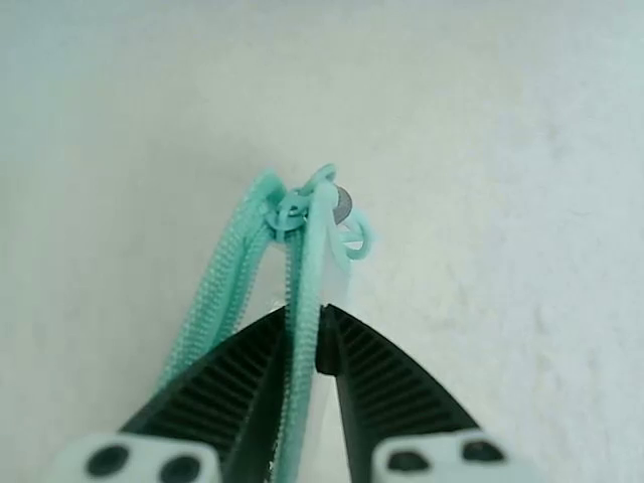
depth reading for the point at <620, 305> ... 286 mm
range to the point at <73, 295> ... 318 mm
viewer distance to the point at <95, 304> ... 316 mm
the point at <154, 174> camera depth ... 328 mm
